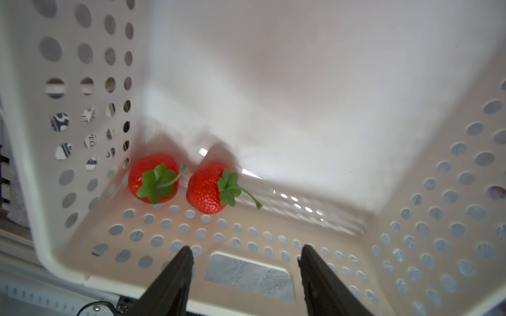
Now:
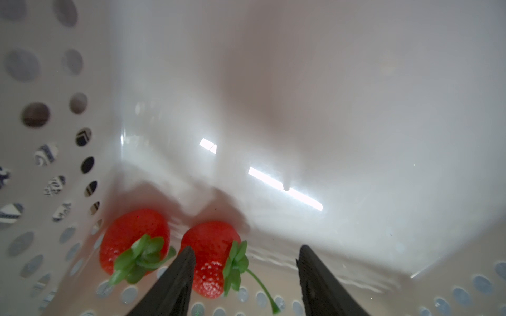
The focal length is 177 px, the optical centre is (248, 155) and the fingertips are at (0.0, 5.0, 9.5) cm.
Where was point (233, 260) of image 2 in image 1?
[227, 183]
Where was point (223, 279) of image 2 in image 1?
[222, 198]
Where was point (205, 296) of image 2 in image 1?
[206, 212]
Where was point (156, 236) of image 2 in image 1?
[170, 169]
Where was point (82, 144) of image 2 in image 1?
[126, 88]
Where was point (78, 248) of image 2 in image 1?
[114, 173]
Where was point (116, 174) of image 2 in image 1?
[141, 126]
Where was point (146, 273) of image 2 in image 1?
[162, 200]
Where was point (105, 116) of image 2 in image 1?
[140, 71]
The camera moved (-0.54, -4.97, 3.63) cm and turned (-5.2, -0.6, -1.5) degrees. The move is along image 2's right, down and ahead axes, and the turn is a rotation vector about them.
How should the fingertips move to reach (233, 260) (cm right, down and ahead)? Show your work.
Same point in image 1: (227, 183)
Lens distortion: small
Without the rotation = (227, 183) rotated by (5.2, 0.6, 1.5) degrees = (229, 166)
Shift in y = 166 − 260 = -94 px
Pixels from centre = 166 − 155 = 11 px
Depth = (focal length × move down − pixels from centre × move ahead) / shift = (177 × (-4.97) − 11 × 3.63) / (-94) = (-879.69 − 39.93) / (-94) = -919.62 / (-94) = 9.8 cm
Right of the camera ≈ -0.8 cm
Down from the camera ≈ 5.4 cm
Offset = (right, down, depth) − fingertips = (-0.8, 5.4, 9.8) − (0.0, 5.0, 9.5) = (-0.8, 0.4, 0.3) cm
Between the fingers? yes
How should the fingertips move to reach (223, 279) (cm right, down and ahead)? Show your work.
Same point in image 1: (222, 198)
Lens distortion: small
Without the rotation = (222, 198) rotated by (5.2, 0.6, 1.5) degrees = (223, 181)
Shift in y = 181 − 279 = -98 px
Pixels from centre = 181 − 155 = 26 px
Depth = (focal length × move down − pixels from centre × move ahead) / shift = (177 × (-4.97) − 26 × 3.63) / (-98) = (-879.69 − 94.38) / (-98) = -974.07 / (-98) = 9.9 cm
Right of the camera ≈ -1.4 cm
Down from the camera ≈ 6.5 cm
Offset = (right, down, depth) − fingertips = (-1.4, 6.5, 9.9) − (0.0, 5.0, 9.5) = (-1.4, 1.5, 0.4) cm
Between the fingers? maybe
